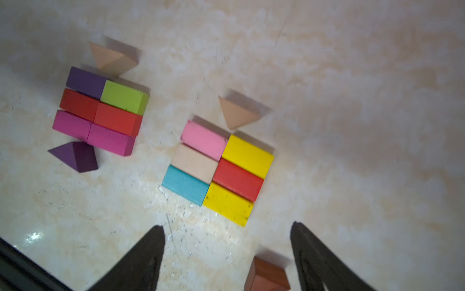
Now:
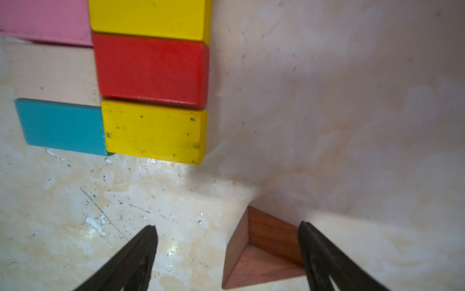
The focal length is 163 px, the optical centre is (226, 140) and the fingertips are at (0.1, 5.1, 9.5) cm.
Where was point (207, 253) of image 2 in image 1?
[224, 281]
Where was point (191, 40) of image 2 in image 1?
[259, 177]
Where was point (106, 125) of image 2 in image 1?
[208, 193]
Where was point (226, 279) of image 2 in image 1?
out of view
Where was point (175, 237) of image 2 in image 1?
[208, 263]
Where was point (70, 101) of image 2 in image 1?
[196, 176]
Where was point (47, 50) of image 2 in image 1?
[198, 154]
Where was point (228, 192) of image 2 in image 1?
[248, 245]
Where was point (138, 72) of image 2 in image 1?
[234, 178]
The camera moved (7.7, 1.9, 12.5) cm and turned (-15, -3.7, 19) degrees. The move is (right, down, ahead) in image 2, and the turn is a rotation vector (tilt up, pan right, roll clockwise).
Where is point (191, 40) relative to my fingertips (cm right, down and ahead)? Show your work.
Match in image 1: (259, 177)
Lens distortion: small
With the camera's turn undone = (259, 177) rotated by (15, 3.7, -19) degrees = (273, 120)
Parallax in x = 273 - 191 = 82 px
Pixels from centre = 273 - 226 = 47 px
Depth = (focal length × move right - pixels from centre × move ahead) / parallax = (163 × 7.7 - 47 × 12.5) / 82 = (1255.1 - 587.5) / 82 = 667.6 / 82 = 8.1 cm
Right of the camera ≈ -1.8 cm
Down from the camera ≈ -4.5 cm
Offset = (right, down, depth) - fingertips = (-1.8, -4.5, 8.1) - (0.1, 5.1, 9.5) = (-1.9, -9.6, -1.4) cm
Between the fingers? no
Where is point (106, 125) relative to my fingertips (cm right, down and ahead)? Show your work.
Match in image 1: (208, 193)
Lens distortion: small
With the camera's turn undone = (208, 193) rotated by (15, 3.7, -19) degrees = (230, 150)
Parallax in x = 230 - 106 = 124 px
Pixels from centre = 230 - 226 = 4 px
Depth = (focal length × move right - pixels from centre × move ahead) / parallax = (163 × 7.7 - 4 × 12.5) / 124 = (1255.1 - 50) / 124 = 1205.1 / 124 = 9.7 cm
Right of the camera = (x - centre x) × depth / focal length = (106 - 226) × 9.7 / 163 = -7.1 cm
Down from the camera = (y - centre y) × depth / focal length = (125 - 140) × 9.7 / 163 = -0.9 cm
Offset = (right, down, depth) - fingertips = (-7.1, -0.9, 9.7) - (0.1, 5.1, 9.5) = (-7.2, -6.0, 0.2) cm
Between the fingers? no
